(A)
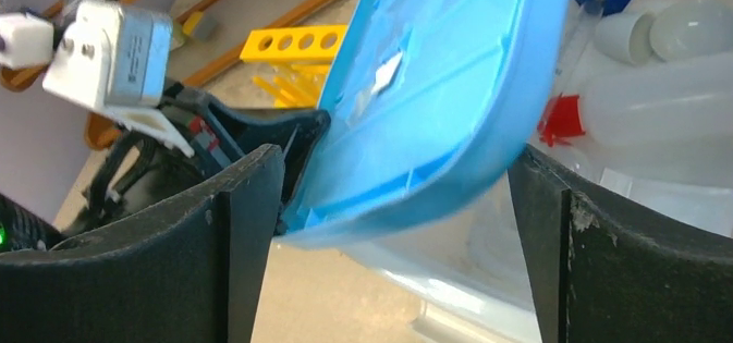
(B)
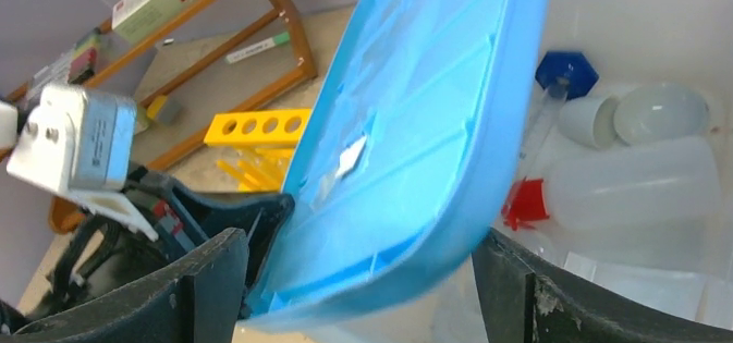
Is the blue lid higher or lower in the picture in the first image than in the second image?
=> higher
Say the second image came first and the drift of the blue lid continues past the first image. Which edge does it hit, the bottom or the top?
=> the top
